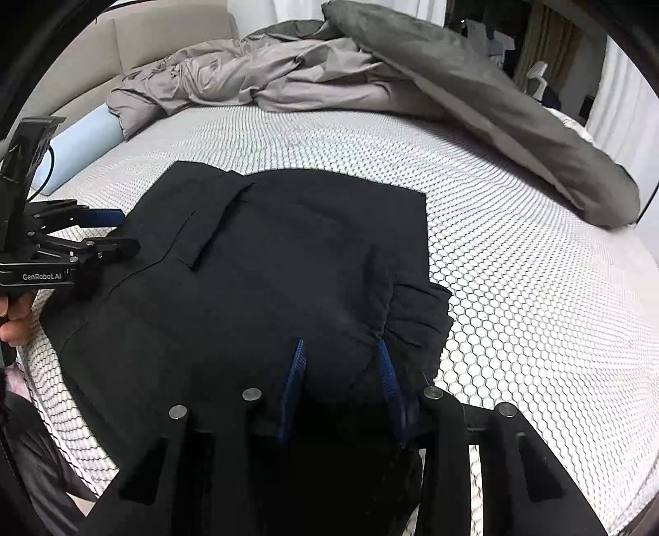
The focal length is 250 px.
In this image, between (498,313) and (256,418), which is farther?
(498,313)

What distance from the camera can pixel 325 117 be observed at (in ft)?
1.668

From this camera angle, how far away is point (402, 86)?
18.06 inches

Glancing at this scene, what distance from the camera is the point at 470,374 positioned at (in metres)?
0.141

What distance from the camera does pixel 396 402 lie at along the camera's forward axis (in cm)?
8.0

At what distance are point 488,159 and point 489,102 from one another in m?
0.131

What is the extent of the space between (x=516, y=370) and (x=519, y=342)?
25mm

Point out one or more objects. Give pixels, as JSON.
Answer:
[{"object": "beige headboard", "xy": [164, 37]}, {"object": "pants", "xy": [288, 247]}, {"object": "pale blue bolster", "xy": [82, 144]}]

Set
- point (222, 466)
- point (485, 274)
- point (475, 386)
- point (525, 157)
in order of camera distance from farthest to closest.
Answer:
point (525, 157) > point (485, 274) > point (475, 386) > point (222, 466)

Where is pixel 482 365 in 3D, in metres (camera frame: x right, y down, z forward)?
(0.098, 0.056, 0.144)

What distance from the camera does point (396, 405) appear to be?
0.079 metres

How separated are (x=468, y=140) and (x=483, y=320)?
0.513m

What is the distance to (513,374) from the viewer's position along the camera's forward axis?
13.9cm

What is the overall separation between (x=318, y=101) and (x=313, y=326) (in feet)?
2.102

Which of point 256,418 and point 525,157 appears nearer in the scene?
point 256,418

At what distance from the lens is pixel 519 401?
0.126 metres

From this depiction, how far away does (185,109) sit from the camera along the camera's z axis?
0.638 m

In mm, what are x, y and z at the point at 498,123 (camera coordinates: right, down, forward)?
(321, -315, 350)
